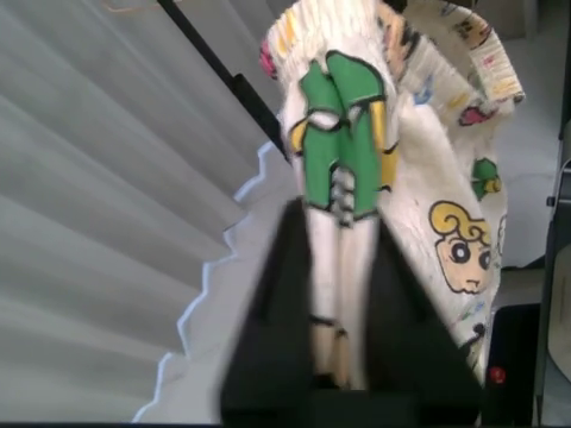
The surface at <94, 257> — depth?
From the lens, the surface at <94, 257> is about 1.21 m away.

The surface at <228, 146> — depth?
From the lens, the surface at <228, 146> is about 1.58 m away.

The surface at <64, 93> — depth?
From the lens, the surface at <64, 93> is about 1.09 m away.

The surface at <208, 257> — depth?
From the lens, the surface at <208, 257> is about 1.55 m away.

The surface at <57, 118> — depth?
From the lens, the surface at <57, 118> is about 1.08 m away.

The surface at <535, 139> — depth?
From the lens, the surface at <535, 139> is about 1.17 m away.

